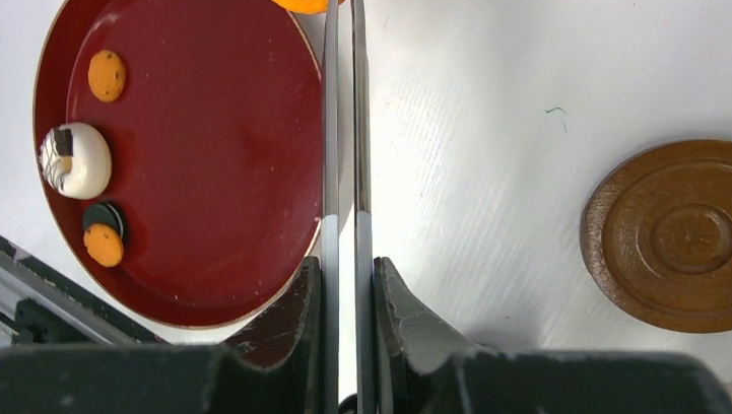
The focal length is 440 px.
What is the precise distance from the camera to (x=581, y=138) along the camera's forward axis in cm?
26.5

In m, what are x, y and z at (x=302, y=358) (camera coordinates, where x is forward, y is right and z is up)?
(0.067, -0.010, -0.023)

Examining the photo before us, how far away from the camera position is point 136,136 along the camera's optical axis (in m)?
0.380

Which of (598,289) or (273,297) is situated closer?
(598,289)

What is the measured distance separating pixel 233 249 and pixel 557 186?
0.819ft

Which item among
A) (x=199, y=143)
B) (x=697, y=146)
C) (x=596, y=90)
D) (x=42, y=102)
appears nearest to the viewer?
(x=697, y=146)

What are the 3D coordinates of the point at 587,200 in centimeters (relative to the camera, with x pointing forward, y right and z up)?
(26.9, 13.4, 0.4)

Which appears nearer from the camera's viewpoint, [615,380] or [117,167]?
[615,380]

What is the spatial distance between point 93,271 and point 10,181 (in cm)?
16.4

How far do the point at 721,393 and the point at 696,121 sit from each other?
0.269 m

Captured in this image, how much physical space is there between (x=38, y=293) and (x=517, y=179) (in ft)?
1.646

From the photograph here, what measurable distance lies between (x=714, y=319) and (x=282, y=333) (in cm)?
26.9

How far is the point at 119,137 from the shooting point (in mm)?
386

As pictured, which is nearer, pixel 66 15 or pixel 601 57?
pixel 601 57

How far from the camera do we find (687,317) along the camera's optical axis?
0.250 meters

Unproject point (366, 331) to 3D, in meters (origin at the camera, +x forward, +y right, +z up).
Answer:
(0.116, 0.000, -0.033)

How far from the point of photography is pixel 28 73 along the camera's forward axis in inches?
16.51

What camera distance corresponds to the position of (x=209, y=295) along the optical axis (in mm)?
377

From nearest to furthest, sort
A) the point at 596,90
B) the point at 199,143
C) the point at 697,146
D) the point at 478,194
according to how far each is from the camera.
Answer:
the point at 697,146 < the point at 596,90 < the point at 478,194 < the point at 199,143

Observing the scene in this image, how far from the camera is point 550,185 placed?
0.901ft

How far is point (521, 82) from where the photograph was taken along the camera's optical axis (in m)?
0.272

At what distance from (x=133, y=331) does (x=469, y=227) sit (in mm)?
355

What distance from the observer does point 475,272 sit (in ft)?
0.979
